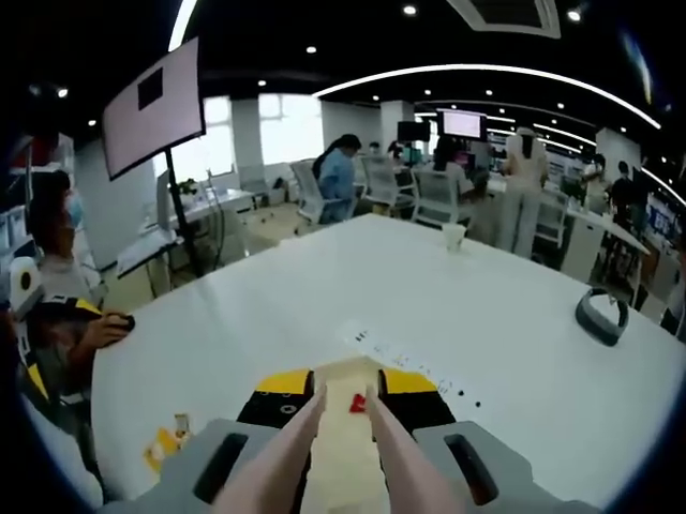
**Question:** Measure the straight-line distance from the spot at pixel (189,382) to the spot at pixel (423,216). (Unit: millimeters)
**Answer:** About 2129 mm

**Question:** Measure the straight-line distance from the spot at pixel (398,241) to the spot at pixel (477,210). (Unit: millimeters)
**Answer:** About 1810 mm

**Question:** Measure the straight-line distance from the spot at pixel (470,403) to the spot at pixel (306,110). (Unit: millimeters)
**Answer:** About 5813 mm

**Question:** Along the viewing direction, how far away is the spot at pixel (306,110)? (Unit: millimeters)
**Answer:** About 4423 mm

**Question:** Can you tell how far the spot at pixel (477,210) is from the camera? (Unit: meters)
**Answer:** About 2.030 m

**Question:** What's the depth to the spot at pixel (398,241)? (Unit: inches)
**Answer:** About 29.4 in

